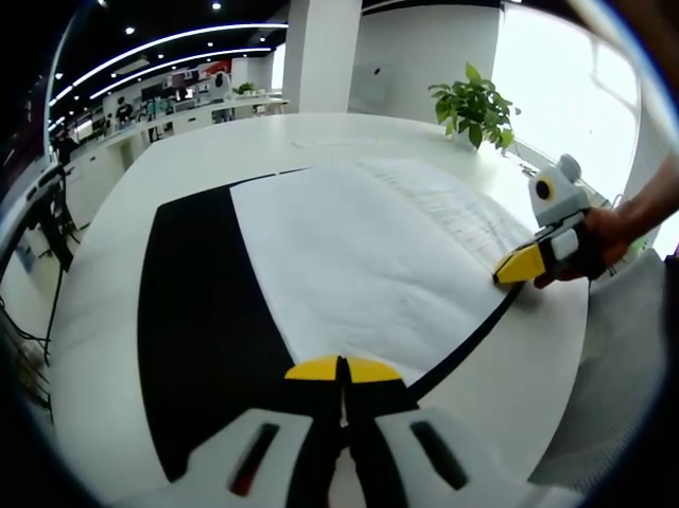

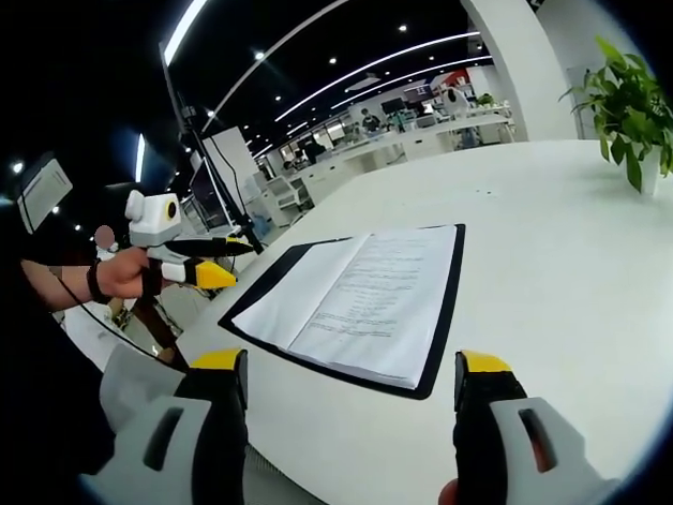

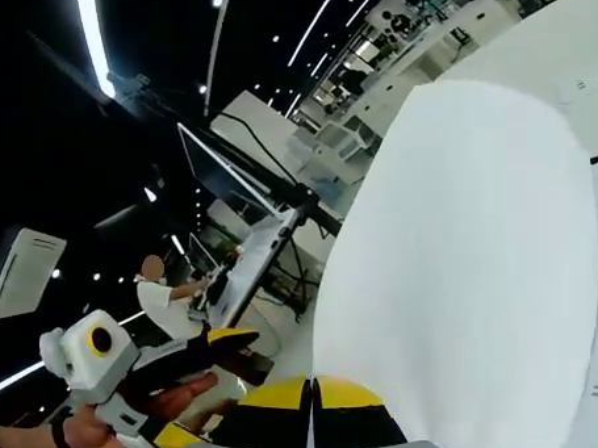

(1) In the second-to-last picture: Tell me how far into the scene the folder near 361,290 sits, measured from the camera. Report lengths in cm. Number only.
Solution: 33.6
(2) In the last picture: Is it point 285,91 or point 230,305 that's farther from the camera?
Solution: point 285,91
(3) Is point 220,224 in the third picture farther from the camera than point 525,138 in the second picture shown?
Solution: Yes
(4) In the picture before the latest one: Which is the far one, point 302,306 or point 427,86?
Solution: point 427,86
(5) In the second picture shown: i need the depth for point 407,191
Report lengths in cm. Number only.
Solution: 65.5
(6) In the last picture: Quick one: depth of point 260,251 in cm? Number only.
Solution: 48.8
